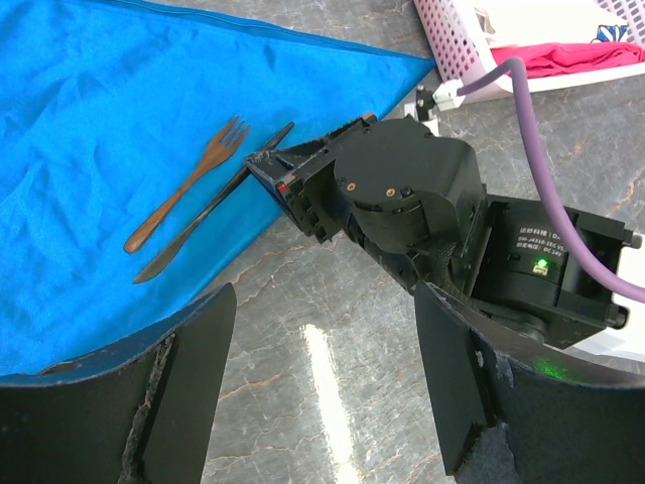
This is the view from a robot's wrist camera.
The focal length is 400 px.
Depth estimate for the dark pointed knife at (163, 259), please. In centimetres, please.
Around 34.6 centimetres.
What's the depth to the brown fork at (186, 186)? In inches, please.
Around 14.3 inches.
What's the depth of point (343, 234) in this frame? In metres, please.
Around 0.410 metres.
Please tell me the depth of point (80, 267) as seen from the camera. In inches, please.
Around 12.7 inches.
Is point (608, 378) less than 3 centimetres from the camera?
No.
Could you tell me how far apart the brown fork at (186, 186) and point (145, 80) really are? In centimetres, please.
Around 10.8 centimetres.
